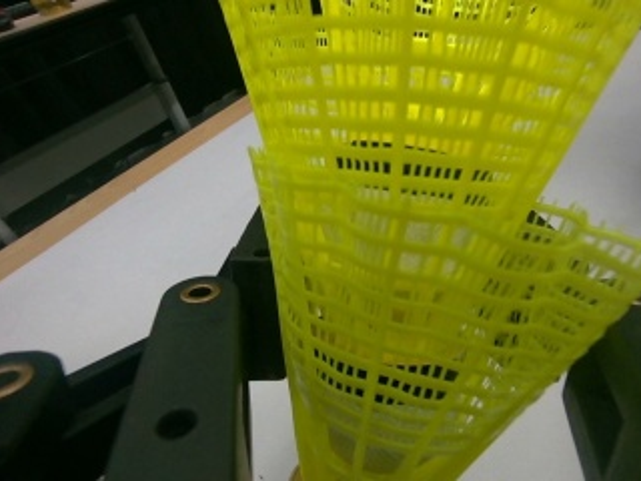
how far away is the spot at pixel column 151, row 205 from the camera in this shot 39.5 cm
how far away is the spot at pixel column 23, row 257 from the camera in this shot 40.9 cm
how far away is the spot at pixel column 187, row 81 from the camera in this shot 194.4 cm
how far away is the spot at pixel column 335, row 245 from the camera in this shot 5.7 cm
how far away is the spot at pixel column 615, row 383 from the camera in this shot 6.1 cm
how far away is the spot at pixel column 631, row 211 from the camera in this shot 24.2 cm
